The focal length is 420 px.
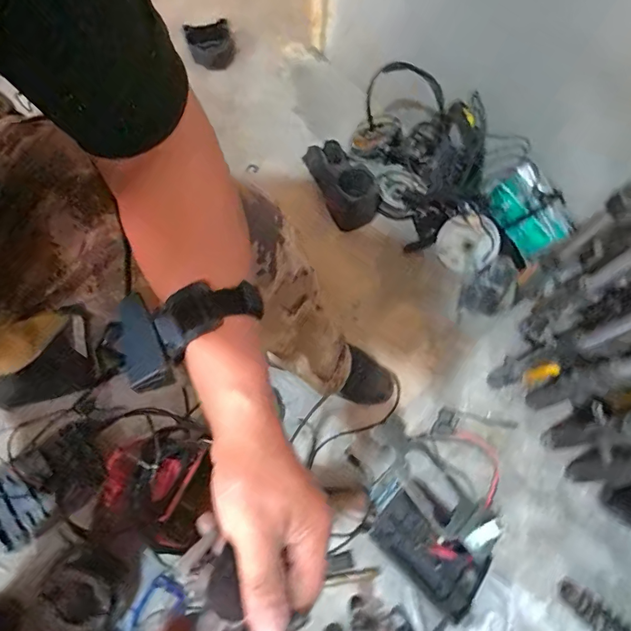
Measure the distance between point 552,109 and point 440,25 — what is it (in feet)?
0.821

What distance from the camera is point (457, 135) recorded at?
0.841 m

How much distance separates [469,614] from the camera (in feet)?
2.110

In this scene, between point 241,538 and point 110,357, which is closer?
point 241,538

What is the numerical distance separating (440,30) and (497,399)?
2.268 ft

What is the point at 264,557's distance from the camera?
0.238m

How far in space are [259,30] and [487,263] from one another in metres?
0.928

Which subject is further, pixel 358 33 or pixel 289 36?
pixel 289 36

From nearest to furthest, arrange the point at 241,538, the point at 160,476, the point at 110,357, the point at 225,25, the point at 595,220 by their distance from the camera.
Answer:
the point at 241,538 → the point at 160,476 → the point at 595,220 → the point at 110,357 → the point at 225,25

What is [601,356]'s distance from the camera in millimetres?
642

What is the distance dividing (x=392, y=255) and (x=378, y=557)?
57.8 cm

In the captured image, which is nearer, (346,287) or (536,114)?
(536,114)

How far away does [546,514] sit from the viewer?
0.725 metres

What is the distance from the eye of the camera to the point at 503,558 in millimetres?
695

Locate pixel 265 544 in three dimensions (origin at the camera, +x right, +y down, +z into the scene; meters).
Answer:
(-0.029, 0.130, 0.239)

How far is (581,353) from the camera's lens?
0.665m

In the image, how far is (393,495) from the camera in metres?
0.711

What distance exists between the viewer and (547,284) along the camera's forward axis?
2.795 ft

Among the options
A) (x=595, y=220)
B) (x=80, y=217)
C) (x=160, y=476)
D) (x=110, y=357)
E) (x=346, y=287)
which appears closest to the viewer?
(x=80, y=217)

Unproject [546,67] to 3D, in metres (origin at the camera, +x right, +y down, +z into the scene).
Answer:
(0.343, -0.368, 0.623)

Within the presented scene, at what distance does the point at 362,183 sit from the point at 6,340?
2.372 feet

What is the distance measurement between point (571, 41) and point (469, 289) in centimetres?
44.4

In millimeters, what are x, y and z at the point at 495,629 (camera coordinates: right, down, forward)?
(279, 487, 652)
